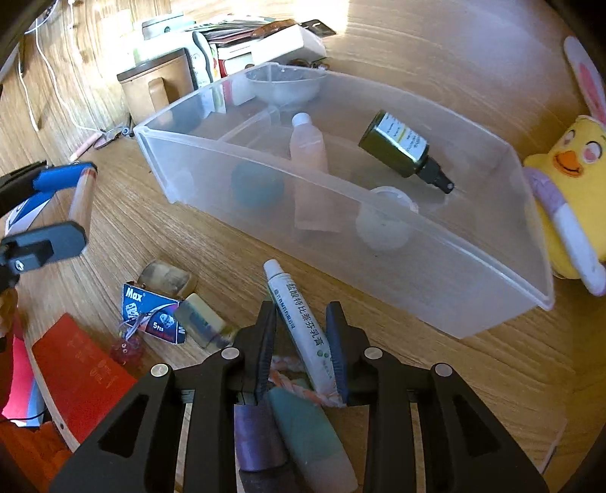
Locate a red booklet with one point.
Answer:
(80, 368)

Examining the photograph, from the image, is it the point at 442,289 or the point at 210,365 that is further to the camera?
the point at 442,289

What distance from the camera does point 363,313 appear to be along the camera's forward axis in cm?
13.1

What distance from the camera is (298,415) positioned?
0.292 feet

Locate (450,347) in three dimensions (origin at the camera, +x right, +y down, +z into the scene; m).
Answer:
(0.095, 0.060, 0.115)

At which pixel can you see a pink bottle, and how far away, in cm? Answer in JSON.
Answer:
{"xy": [309, 148], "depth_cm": 18.8}

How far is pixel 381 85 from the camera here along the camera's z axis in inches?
6.20

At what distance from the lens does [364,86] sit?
0.17m

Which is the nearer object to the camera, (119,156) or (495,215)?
(495,215)

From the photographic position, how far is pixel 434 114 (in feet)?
0.49

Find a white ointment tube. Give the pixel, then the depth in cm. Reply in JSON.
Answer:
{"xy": [299, 303], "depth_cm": 11.8}

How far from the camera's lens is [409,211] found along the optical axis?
0.245ft

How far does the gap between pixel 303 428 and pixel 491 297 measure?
0.10m

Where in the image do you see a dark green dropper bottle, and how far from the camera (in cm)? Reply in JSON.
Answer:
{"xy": [398, 146], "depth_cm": 16.0}

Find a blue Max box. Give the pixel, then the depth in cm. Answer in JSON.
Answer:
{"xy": [150, 311], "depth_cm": 11.5}

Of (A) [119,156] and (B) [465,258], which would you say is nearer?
(B) [465,258]

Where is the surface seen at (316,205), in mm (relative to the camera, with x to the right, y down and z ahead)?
(7, -19, 95)

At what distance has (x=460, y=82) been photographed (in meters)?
0.17

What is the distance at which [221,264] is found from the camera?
14.9 centimetres

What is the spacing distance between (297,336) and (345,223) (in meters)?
0.06

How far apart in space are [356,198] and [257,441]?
0.11 meters

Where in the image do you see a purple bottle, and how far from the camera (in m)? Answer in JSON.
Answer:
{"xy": [254, 432], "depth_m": 0.083}

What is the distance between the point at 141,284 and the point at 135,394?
0.09m
